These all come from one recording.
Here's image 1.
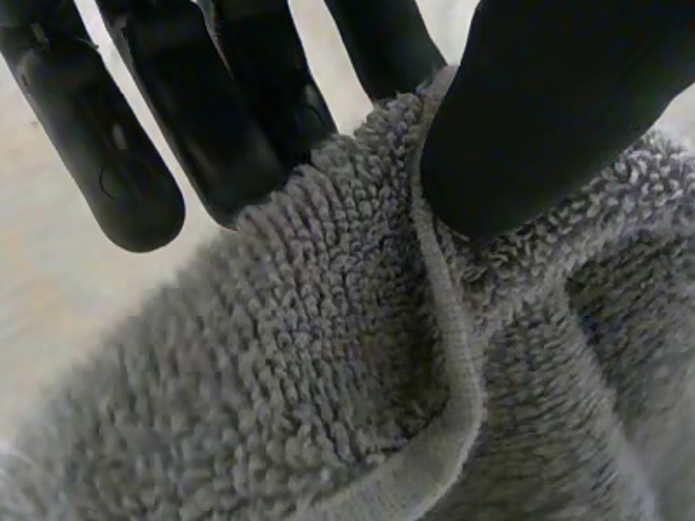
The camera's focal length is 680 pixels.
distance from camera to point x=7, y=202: 58.1 cm
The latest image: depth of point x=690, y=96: 62.1 cm
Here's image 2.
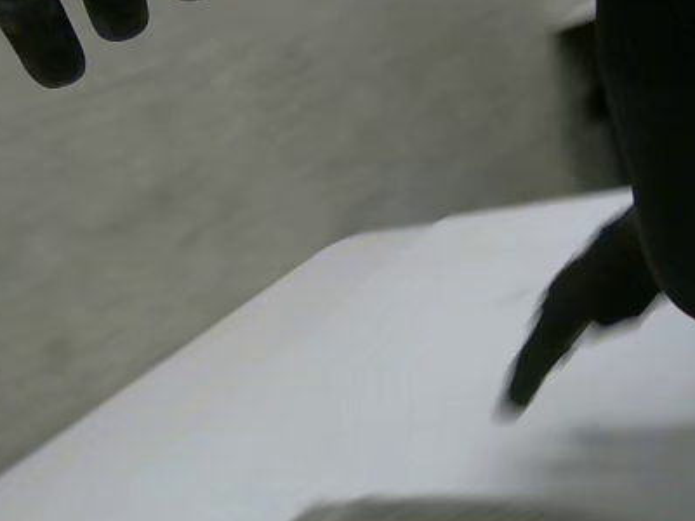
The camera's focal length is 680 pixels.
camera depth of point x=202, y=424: 56.1 cm
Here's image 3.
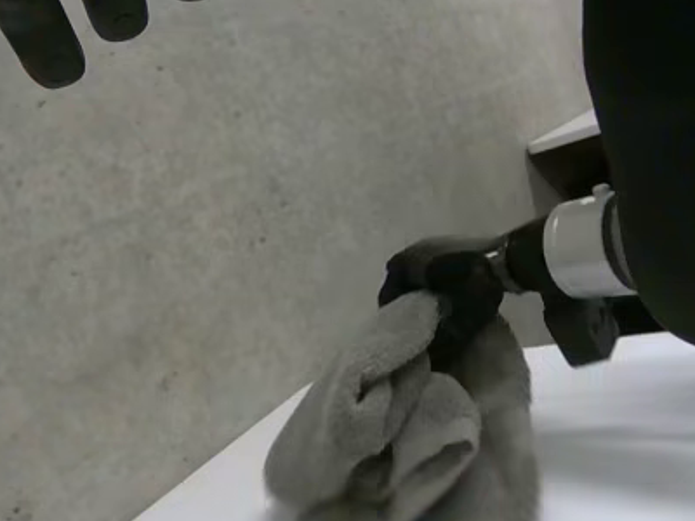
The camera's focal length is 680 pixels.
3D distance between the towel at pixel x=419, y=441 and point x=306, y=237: 58.1 cm
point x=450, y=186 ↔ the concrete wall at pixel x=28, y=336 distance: 91.7 cm
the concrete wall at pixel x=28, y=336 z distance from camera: 66.3 cm
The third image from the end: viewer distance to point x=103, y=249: 56.9 cm
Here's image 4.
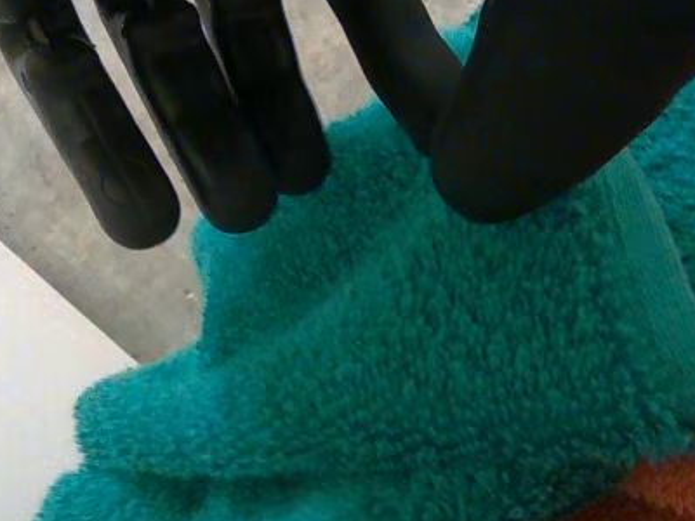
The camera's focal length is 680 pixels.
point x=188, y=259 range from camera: 45.9 cm
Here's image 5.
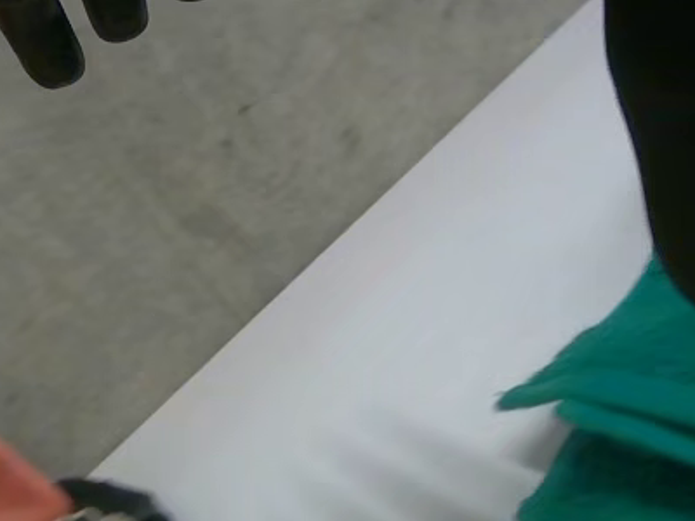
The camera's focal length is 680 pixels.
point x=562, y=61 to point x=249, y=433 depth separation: 26.1 cm
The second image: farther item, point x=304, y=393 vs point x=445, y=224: Point x=445, y=224
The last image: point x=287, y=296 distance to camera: 68.2 cm
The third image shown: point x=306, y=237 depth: 101.3 cm
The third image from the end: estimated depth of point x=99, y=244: 74.3 cm
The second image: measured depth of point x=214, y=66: 85.1 cm
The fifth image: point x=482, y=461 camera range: 30.5 cm
